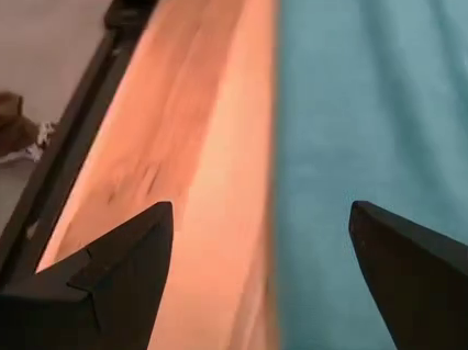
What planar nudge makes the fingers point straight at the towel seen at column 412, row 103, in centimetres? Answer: 8.5 cm right; 1.7 cm up
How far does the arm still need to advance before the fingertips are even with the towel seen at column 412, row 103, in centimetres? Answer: 9.1 cm
